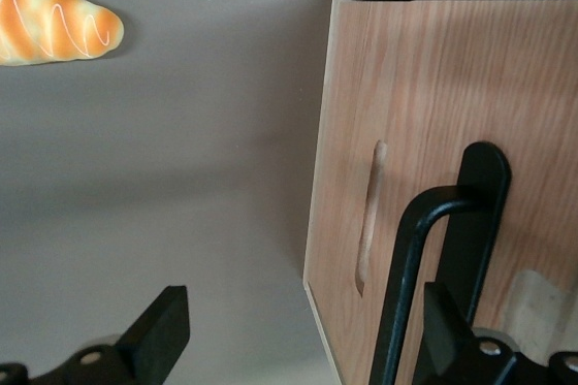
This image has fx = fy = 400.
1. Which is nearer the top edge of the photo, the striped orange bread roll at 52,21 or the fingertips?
the striped orange bread roll at 52,21
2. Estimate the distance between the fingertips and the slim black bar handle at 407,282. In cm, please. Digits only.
4.4
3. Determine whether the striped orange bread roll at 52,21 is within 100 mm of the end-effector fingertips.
no
